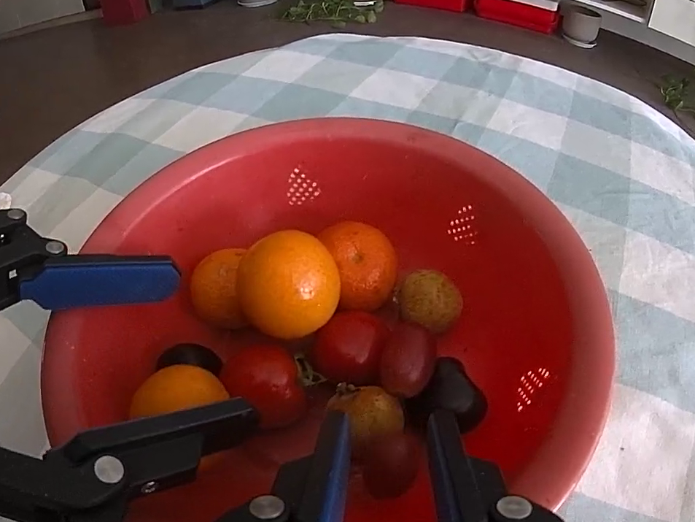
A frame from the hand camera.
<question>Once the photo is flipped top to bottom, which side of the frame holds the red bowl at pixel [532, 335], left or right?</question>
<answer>Right.</answer>
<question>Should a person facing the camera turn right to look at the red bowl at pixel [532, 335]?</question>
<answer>No.</answer>
